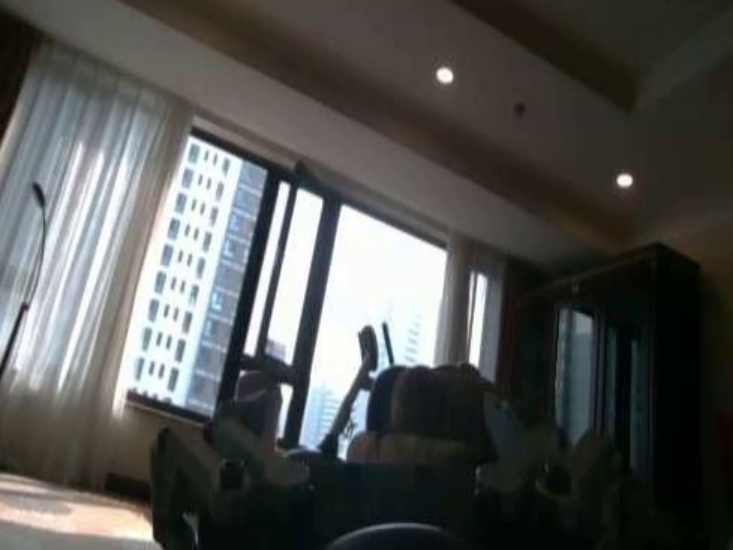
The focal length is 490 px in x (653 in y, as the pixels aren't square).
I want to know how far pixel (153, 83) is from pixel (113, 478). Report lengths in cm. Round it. 223 centimeters
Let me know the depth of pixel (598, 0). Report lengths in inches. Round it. 100 inches
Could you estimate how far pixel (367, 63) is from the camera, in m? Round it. 3.19 meters
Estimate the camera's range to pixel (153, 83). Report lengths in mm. 3720 millimeters
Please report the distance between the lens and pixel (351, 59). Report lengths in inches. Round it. 126 inches
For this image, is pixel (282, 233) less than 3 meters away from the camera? No
